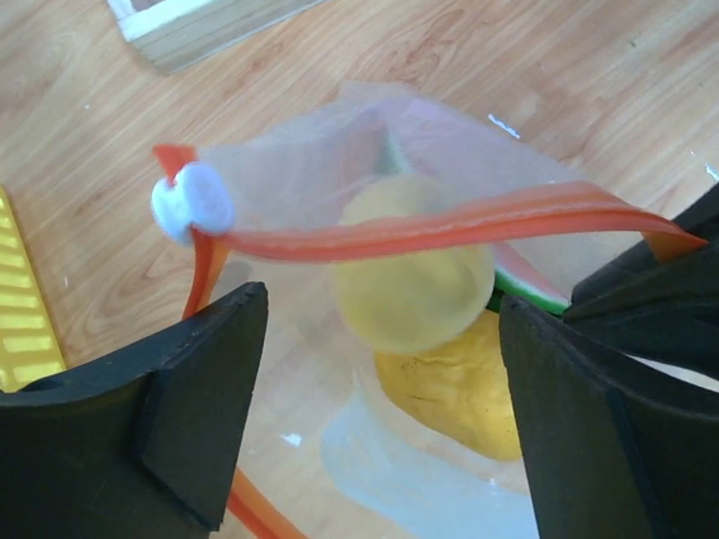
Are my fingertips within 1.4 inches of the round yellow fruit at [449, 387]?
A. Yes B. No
B.
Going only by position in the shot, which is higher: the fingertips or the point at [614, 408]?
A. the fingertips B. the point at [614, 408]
A.
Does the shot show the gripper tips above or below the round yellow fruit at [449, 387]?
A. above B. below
A.
